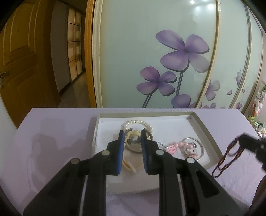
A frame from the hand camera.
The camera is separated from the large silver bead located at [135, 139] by 11.9 cm.
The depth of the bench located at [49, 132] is 21.0 cm.
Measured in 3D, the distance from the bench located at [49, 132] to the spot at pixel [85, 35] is 48.5 cm.
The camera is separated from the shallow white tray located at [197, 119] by 27.5 cm.
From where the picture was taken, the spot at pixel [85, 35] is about 39.0 cm away.
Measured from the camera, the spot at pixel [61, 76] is 165.7 cm away.
